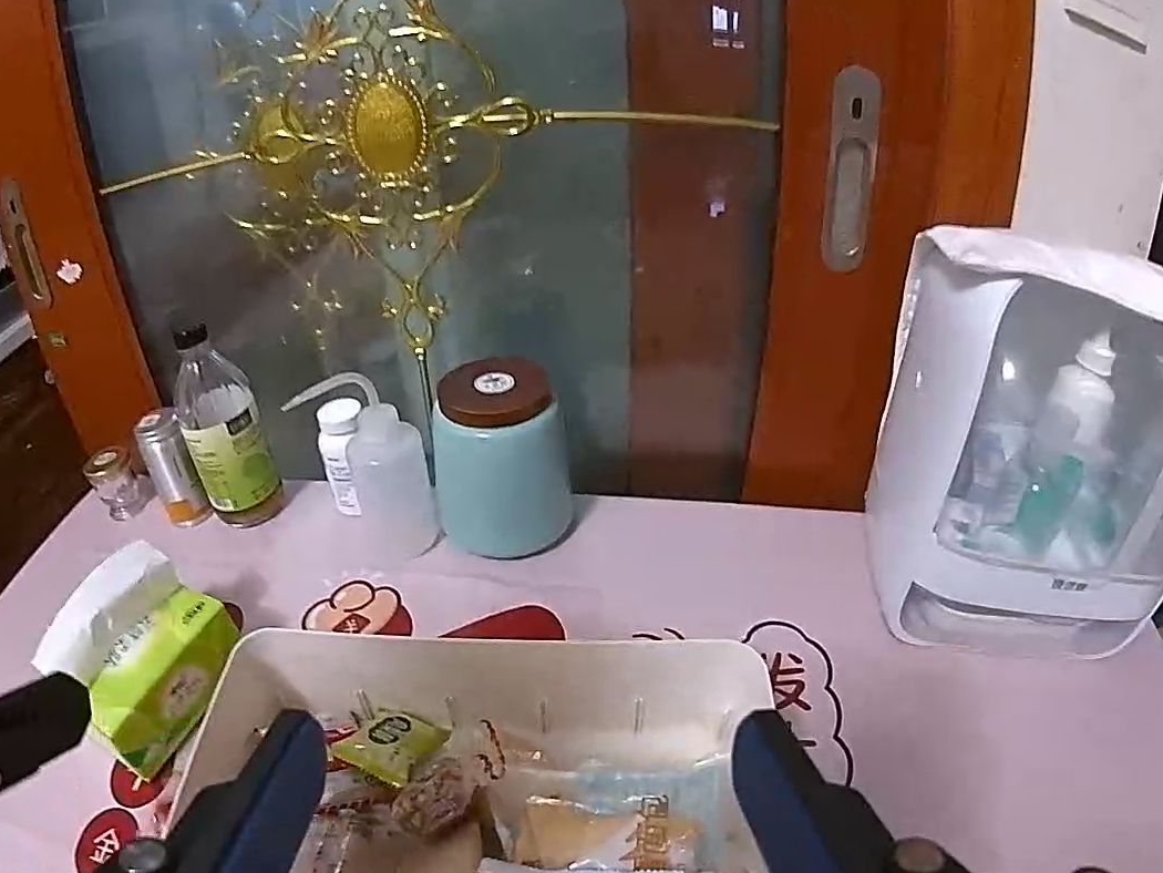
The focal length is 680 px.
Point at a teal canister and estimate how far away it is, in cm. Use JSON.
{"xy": [498, 422], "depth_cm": 47.2}
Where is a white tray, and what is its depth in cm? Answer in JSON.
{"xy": [566, 697], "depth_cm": 39.9}
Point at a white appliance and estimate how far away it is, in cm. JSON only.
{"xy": [1070, 408], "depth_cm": 32.0}
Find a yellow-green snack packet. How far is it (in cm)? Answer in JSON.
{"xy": [388, 742], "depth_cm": 37.8}
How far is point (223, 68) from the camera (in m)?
0.412
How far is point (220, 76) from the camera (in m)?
0.417
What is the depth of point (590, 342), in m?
0.559
